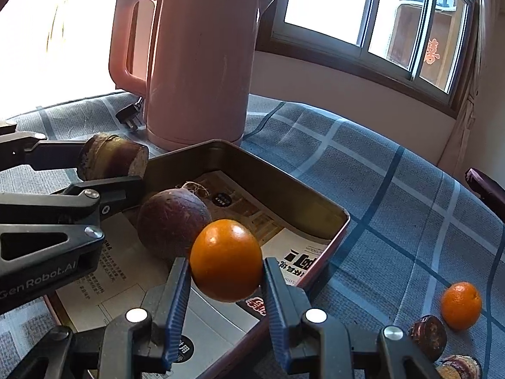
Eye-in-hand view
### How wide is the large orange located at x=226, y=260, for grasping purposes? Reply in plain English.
Around 1.3 inches across.

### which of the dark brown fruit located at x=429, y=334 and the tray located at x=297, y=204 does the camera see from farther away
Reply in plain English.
the tray

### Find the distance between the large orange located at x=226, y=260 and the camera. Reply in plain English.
Roughly 4.3 inches from the viewpoint.

